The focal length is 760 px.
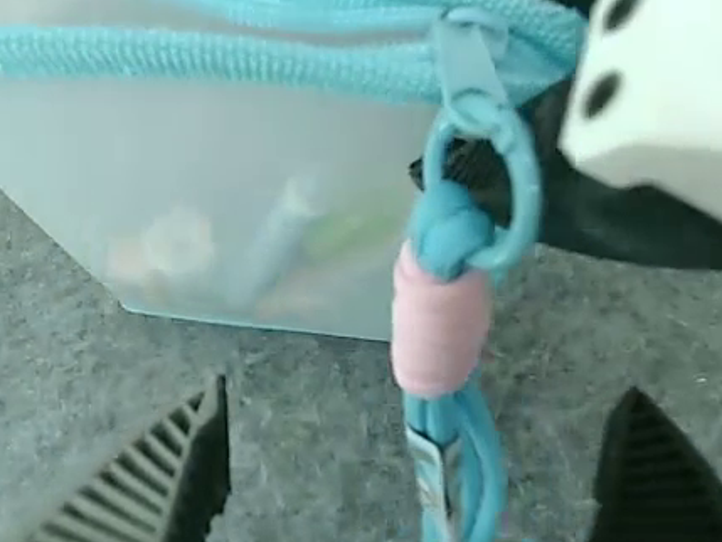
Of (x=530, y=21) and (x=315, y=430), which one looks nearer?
(x=530, y=21)

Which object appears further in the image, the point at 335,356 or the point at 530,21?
the point at 335,356

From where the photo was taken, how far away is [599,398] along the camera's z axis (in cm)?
26.5

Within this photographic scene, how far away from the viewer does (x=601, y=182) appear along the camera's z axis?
0.084 m

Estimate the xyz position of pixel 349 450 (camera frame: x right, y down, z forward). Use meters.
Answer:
(-0.004, 0.063, 0.268)

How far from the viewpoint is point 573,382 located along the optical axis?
26.9 cm

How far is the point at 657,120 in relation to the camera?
2.83 inches

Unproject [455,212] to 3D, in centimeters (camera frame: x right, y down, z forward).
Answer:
(1.4, -0.8, 11.2)

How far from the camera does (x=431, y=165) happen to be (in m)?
0.117

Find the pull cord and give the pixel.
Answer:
(445, 329)

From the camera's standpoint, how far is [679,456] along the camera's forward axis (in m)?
0.106

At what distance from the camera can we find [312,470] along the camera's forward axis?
0.874 feet

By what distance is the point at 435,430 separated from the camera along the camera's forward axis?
0.147m

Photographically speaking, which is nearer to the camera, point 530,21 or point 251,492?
point 530,21

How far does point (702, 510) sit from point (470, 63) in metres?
0.065

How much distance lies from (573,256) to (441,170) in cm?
18.5

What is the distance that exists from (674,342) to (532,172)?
194 mm

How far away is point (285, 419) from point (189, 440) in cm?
16.9
